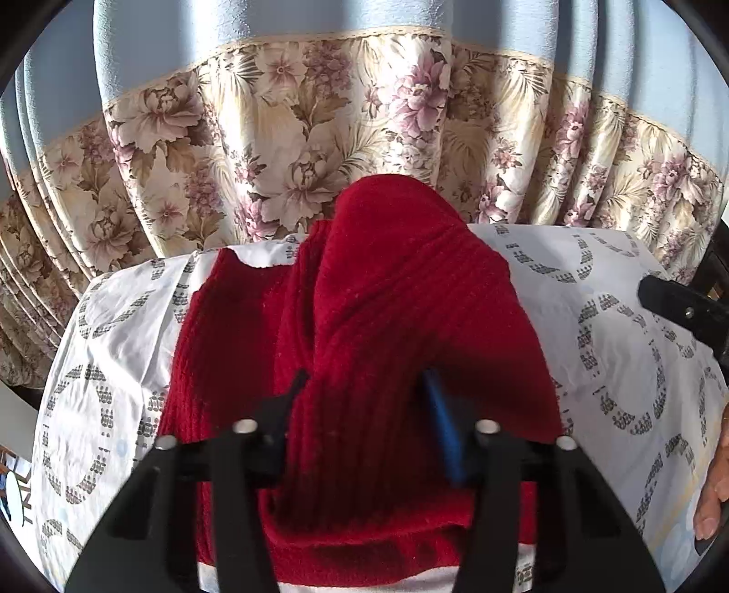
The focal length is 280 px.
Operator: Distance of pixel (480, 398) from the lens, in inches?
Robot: 4.4 in
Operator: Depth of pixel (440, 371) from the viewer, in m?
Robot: 0.115 m
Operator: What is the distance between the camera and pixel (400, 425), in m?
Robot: 0.097 m
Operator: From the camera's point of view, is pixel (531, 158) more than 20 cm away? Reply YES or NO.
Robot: YES
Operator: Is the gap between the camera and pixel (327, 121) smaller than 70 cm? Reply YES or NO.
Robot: YES
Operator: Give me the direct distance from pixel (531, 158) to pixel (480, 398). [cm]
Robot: 43.4 cm
